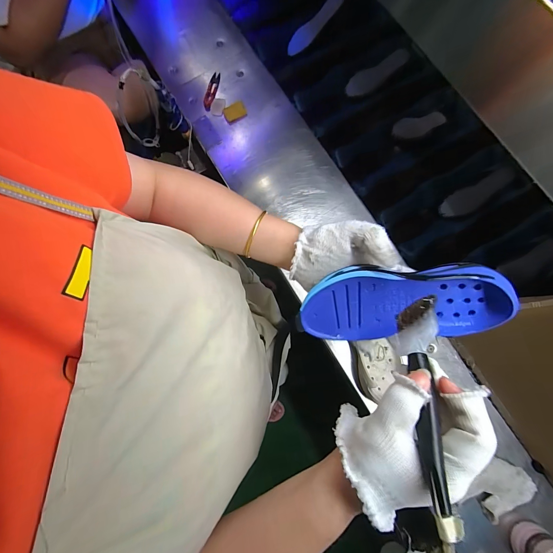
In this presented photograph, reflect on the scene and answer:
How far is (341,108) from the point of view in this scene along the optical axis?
732mm

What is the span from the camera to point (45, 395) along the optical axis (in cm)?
13.7

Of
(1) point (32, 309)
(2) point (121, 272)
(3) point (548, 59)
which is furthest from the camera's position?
(3) point (548, 59)

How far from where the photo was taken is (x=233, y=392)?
241 millimetres

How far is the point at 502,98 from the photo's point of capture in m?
0.532

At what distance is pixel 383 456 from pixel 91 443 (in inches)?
7.18

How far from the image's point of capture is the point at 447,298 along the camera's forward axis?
0.924 feet

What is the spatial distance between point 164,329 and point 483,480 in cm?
65.4

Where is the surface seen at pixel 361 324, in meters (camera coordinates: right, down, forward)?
(0.096, 0.055, 0.317)

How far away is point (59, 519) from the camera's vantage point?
5.18 inches

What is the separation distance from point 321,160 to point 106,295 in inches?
23.73

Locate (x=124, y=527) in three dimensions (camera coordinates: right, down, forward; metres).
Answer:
(-0.082, 0.136, 0.152)

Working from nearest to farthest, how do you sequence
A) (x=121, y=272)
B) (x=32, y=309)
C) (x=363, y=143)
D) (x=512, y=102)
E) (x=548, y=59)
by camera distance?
(x=32, y=309), (x=121, y=272), (x=548, y=59), (x=512, y=102), (x=363, y=143)

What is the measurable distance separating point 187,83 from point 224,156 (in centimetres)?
24.1

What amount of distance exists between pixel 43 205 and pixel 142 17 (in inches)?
34.69

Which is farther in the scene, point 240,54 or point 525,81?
point 240,54

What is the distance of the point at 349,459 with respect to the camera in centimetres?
20.8

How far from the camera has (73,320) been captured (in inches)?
6.04

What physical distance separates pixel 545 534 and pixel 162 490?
685 mm

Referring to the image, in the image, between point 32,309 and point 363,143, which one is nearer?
point 32,309

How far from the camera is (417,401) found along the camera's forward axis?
0.643ft

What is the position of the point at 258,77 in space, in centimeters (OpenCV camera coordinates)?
(-4.5, -49.9, 70.2)

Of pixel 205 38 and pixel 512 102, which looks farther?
pixel 205 38
